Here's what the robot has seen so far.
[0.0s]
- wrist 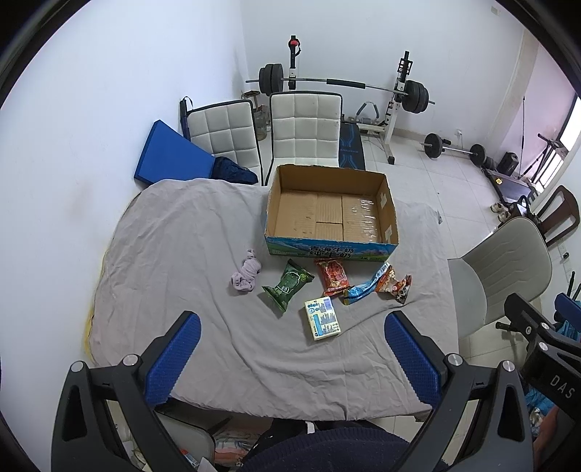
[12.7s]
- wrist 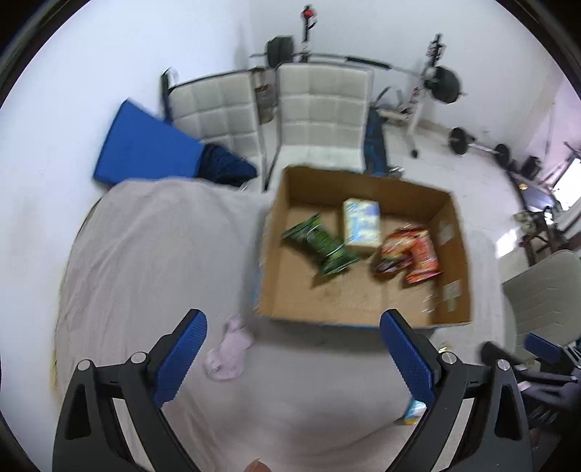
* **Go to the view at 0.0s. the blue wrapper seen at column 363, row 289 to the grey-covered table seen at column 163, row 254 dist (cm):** 59.6
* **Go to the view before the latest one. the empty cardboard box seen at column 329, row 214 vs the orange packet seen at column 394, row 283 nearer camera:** orange packet
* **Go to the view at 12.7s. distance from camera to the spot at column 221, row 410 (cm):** 28.9
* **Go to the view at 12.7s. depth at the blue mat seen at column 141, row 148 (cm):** 58.1
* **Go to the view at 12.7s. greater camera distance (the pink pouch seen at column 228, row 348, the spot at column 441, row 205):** spot at column 441, row 205
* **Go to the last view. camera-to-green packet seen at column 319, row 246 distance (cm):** 38.1
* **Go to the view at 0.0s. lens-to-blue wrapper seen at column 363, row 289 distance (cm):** 54.7
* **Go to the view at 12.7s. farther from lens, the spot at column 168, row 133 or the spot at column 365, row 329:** spot at column 168, row 133
